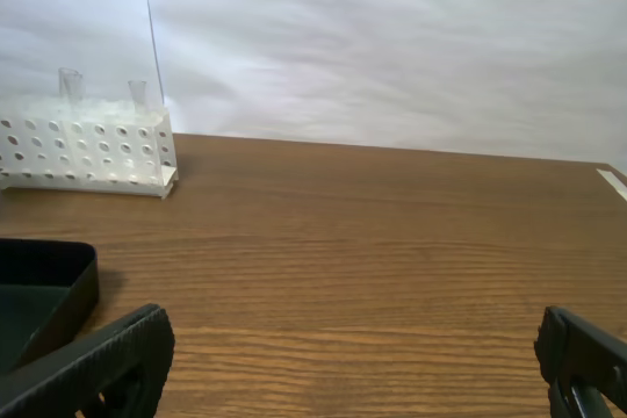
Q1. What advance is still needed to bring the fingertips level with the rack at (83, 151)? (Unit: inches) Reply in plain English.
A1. Moving straight along its axis, the tool tip reaches the level of the rack at (83, 151) after 12.2 inches.

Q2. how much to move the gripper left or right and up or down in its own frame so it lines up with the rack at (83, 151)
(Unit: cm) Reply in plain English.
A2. The sideways and vertical offset from the gripper's axis to the rack at (83, 151) is 29.7 centimeters to the left and 6.1 centimeters down.

